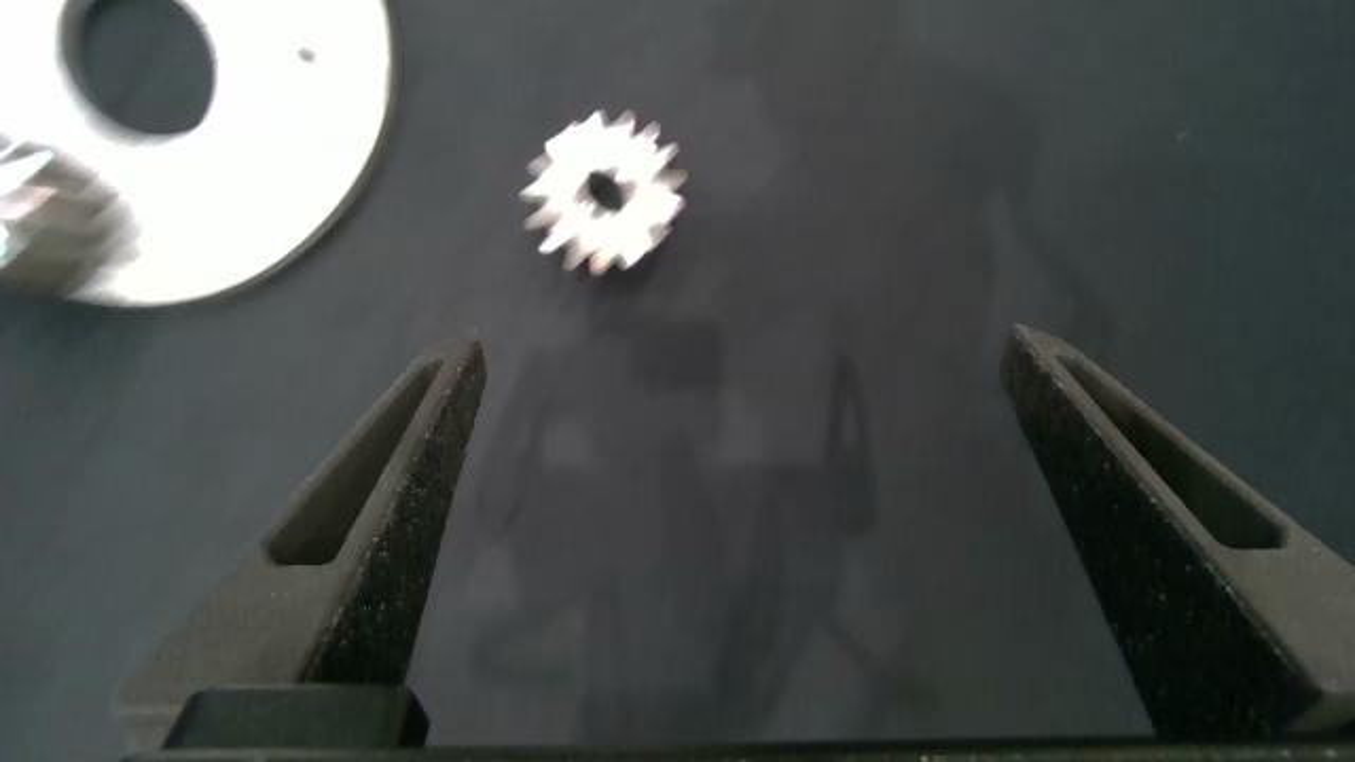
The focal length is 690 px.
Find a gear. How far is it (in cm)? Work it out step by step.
Pixel: (604, 189)
Endpoints: (546, 237), (663, 146)
Apparent span = √((663 − 546)² + (237 − 146)²) = 148 px
Physical span ≈ 4.3 cm
Depth = focal length × physical span ÷ apparent span = 690 × 4.3 ÷ 148 = 20.0 cm
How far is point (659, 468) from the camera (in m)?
0.23
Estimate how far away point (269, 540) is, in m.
0.08
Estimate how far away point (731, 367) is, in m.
0.22
